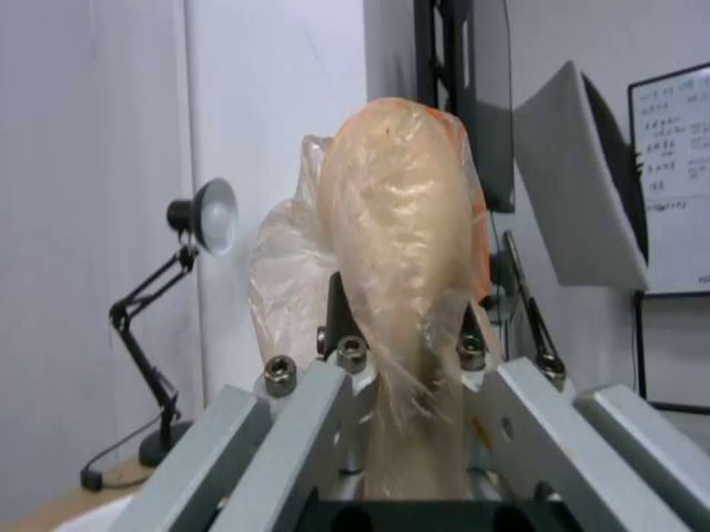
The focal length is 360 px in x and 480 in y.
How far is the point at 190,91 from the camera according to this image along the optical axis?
97.3 centimetres

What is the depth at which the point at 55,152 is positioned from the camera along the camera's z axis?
108.1 cm

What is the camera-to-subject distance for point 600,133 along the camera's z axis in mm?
1380

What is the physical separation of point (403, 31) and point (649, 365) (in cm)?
250.7

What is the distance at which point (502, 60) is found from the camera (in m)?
1.276

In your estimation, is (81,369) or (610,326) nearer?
(81,369)

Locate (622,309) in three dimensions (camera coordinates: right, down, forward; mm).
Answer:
(1810, 210, 2443)

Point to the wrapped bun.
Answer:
(400, 244)

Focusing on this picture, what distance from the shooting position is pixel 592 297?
2525mm

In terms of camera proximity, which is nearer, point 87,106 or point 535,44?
point 87,106

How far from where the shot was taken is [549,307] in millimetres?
2673

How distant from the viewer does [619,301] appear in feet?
8.019

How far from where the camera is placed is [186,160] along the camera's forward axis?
96.9cm

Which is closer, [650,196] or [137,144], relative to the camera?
[137,144]

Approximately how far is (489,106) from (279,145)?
23.91 inches

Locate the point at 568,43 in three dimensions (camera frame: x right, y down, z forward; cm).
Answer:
(152.7, -121.5, 258.2)

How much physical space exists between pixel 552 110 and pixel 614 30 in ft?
5.153

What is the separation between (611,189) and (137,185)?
1.655 m
